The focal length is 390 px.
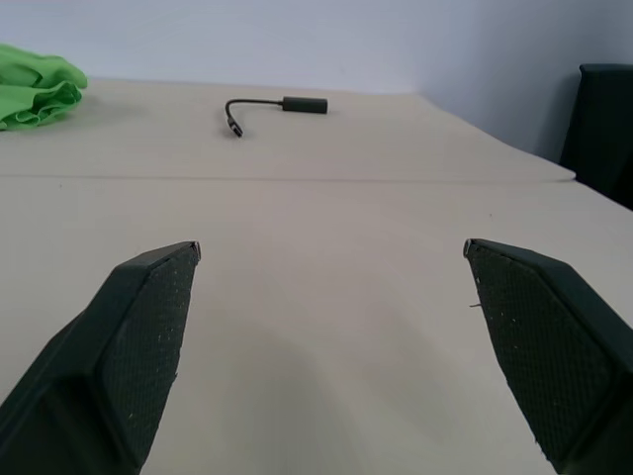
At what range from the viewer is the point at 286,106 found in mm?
537

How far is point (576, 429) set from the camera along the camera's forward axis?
0.063m

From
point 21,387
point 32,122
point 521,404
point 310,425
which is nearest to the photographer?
point 21,387

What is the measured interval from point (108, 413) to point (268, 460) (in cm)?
6.5

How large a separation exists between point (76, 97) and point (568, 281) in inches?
19.44

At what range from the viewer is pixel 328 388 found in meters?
0.142

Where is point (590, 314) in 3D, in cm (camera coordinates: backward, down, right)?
(-6.3, 1.3, 4.6)

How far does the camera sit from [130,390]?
63mm

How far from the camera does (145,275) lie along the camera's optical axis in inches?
2.81

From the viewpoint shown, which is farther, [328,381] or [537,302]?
[328,381]

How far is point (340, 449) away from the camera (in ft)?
0.389

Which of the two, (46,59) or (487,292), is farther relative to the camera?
(46,59)

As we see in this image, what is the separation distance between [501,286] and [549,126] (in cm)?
92.8

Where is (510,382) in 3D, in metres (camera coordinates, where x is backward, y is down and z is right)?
(-0.081, 0.031, 0.042)

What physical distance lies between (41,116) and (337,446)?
1.449 feet

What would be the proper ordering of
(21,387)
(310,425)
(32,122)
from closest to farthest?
(21,387)
(310,425)
(32,122)

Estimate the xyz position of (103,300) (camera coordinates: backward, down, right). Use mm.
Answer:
(-66, 11, -35)

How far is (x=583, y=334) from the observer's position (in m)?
0.061

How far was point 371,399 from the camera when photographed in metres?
0.136

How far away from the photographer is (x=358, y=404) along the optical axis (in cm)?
13.5

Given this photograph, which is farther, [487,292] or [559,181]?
[559,181]
